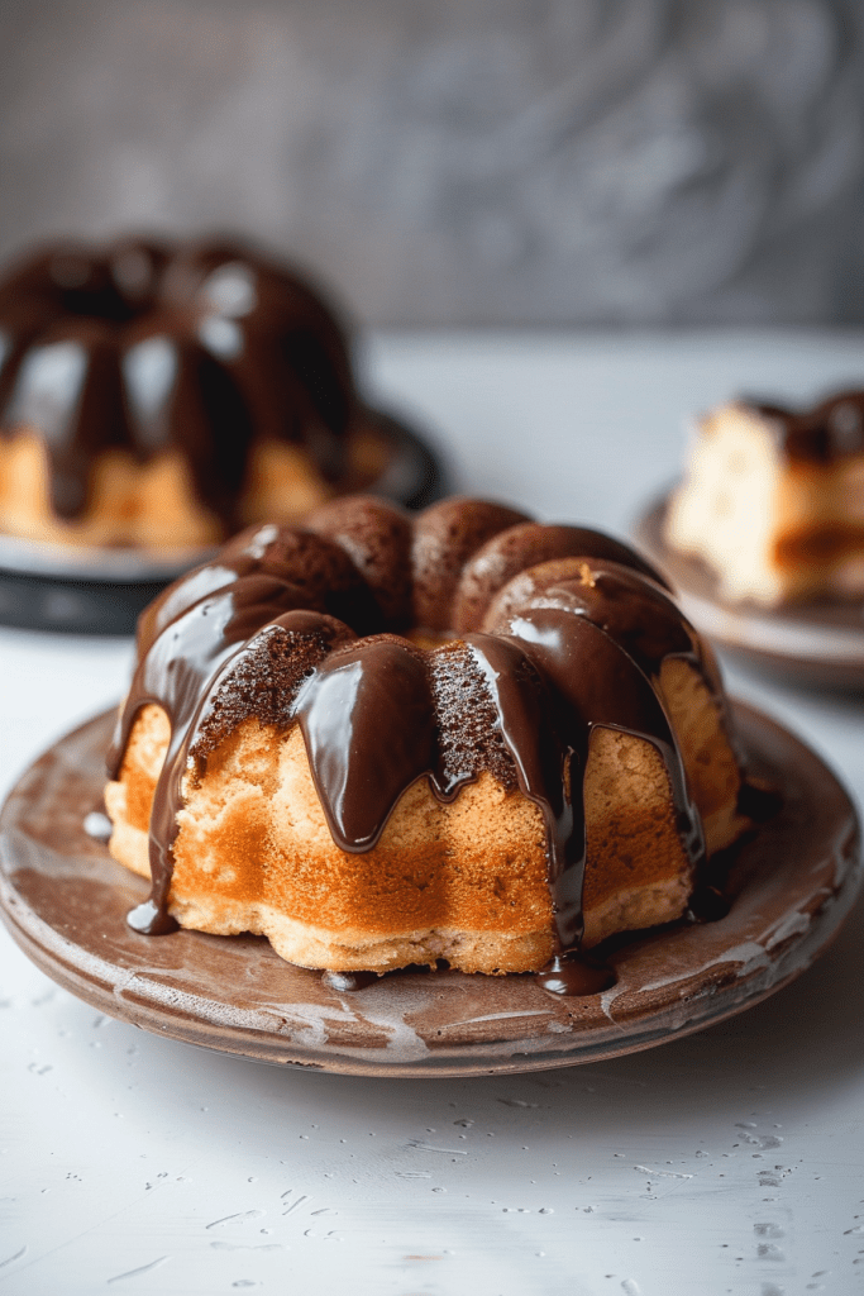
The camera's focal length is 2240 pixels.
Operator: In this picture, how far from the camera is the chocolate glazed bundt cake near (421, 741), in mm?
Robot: 690 millimeters.
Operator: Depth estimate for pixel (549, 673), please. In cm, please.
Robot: 70.8 centimeters.
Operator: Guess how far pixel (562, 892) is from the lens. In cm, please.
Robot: 69.2 centimeters.
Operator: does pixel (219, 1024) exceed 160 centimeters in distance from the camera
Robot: No.
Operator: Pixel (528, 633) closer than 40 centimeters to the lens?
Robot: No.
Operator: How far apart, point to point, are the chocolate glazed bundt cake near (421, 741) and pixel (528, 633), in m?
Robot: 0.056 meters.
